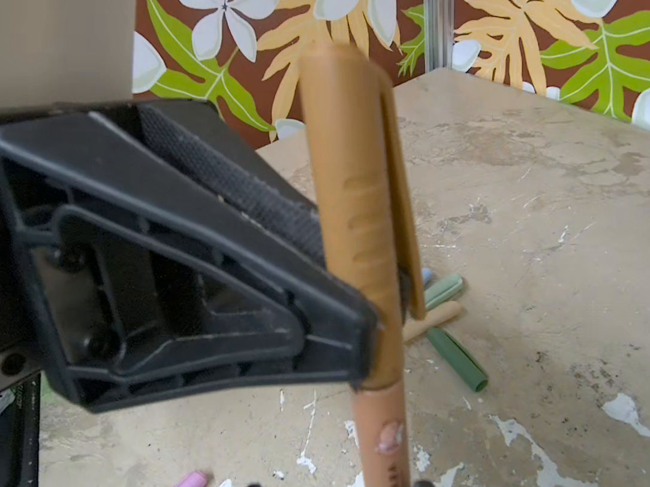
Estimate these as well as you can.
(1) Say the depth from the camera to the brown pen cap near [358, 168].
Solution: 2.7 inches
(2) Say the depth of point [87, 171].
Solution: 3.0 inches
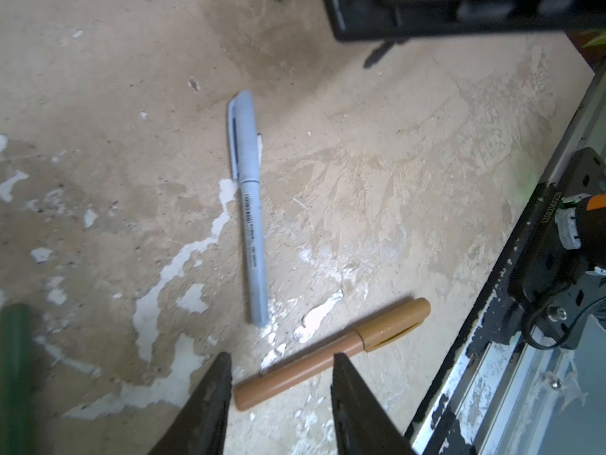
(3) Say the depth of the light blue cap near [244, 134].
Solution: 6.2 inches
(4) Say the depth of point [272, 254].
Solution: 6.4 inches
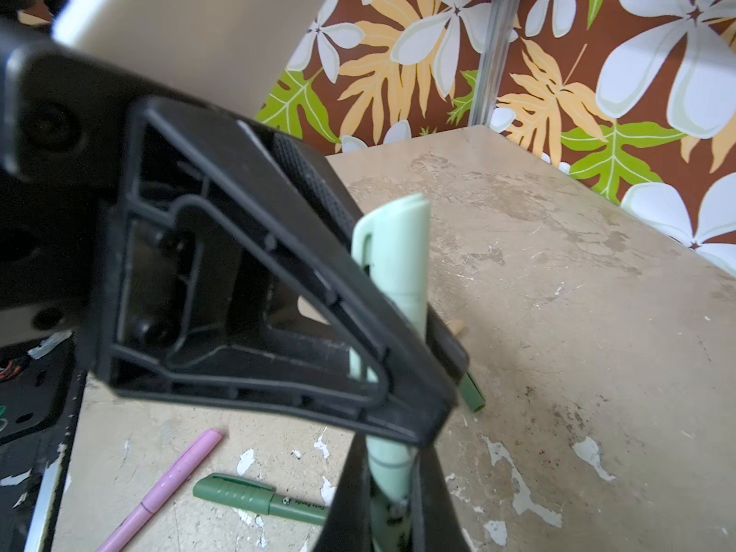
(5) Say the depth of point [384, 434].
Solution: 2.5 inches
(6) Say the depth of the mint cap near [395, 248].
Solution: 2.5 inches
